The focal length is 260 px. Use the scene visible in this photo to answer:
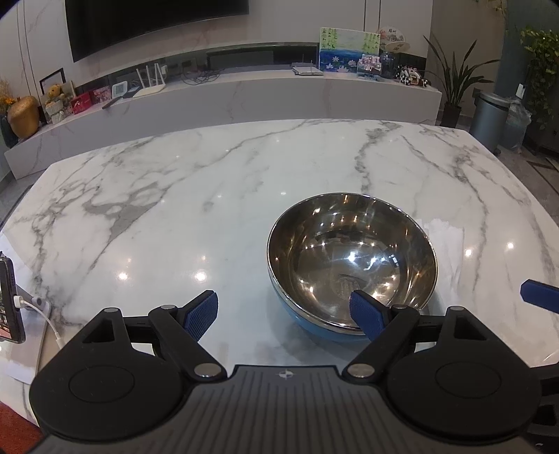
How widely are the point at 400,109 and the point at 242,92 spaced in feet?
3.07

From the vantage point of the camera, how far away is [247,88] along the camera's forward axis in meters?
1.24

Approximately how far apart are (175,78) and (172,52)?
0.18 metres

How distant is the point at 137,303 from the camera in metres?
0.23

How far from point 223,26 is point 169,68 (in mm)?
418

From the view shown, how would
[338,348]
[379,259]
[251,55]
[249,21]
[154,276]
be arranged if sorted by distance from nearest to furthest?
[338,348], [379,259], [154,276], [249,21], [251,55]

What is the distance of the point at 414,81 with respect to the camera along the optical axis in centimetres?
126.7

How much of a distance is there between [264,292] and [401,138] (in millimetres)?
426

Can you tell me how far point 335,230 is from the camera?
0.723 ft

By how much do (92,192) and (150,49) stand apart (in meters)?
1.41

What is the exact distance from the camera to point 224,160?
1.324 ft

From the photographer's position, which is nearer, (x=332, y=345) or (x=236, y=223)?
(x=332, y=345)

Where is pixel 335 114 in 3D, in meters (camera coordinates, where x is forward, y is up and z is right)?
(1.373, 0.679, 0.294)

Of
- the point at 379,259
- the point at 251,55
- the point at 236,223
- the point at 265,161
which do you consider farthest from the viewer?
the point at 251,55

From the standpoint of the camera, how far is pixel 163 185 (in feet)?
1.18

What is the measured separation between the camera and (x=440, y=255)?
0.715ft

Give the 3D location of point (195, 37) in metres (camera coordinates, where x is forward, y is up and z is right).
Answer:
(1.159, 1.156, -0.529)

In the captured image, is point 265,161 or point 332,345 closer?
point 332,345

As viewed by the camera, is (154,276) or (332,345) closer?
(332,345)

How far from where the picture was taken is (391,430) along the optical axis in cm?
3.6

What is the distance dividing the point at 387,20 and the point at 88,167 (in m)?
1.73

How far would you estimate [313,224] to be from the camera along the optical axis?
213mm

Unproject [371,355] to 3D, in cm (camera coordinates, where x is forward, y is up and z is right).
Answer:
(6.5, -3.5, 2.5)
